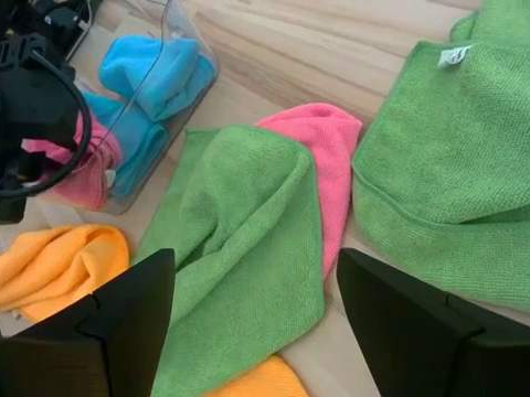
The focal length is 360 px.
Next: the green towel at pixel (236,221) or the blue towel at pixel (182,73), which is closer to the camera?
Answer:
green towel
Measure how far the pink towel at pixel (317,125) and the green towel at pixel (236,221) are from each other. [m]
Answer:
0.105
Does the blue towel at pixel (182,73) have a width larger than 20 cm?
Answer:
nope
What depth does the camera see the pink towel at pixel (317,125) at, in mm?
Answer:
297
